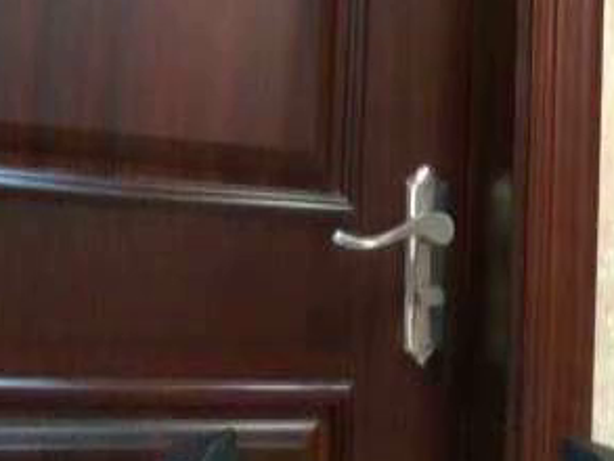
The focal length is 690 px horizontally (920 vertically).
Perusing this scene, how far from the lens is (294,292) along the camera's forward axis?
667mm

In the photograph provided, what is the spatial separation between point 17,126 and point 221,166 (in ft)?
0.590

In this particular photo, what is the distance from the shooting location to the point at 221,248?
65.8 cm

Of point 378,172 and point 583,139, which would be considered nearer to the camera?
point 583,139

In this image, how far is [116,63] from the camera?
0.648 meters

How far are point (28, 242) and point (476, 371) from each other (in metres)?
0.421

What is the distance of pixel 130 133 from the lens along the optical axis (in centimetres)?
64.8

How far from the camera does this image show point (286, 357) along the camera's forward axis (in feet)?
2.178

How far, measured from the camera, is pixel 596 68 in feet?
1.940

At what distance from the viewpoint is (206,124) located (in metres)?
0.658

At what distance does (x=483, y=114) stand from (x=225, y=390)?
12.71 inches

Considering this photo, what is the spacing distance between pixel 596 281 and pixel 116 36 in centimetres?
46.7

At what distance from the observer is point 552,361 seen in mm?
579

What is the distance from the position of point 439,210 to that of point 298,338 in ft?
0.552

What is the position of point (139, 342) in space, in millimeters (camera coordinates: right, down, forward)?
(-151, 77, 645)

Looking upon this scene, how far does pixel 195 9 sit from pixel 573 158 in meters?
0.365

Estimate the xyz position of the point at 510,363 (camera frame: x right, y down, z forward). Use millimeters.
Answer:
(183, 89, 598)

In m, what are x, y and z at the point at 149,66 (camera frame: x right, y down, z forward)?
(-0.144, -0.115, 0.652)

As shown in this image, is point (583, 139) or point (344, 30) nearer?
point (583, 139)

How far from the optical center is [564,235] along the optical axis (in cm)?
58.4
